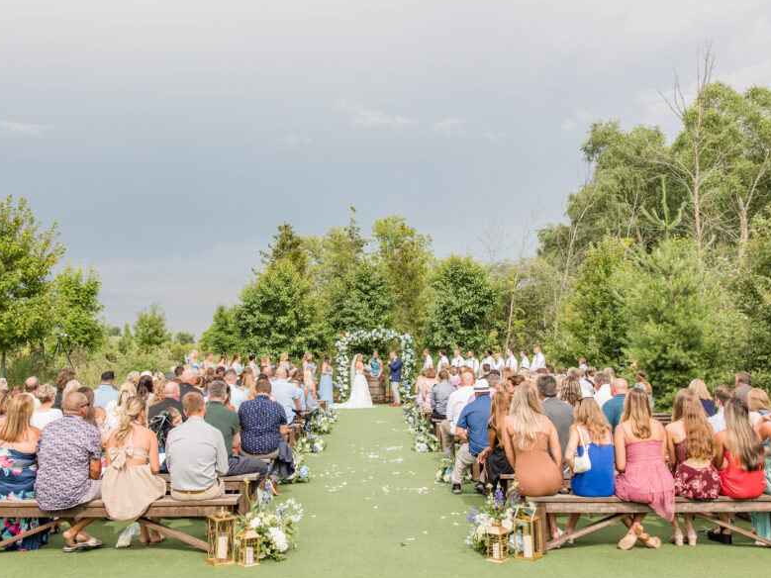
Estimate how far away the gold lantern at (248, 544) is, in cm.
565.6
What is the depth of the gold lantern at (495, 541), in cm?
568.8
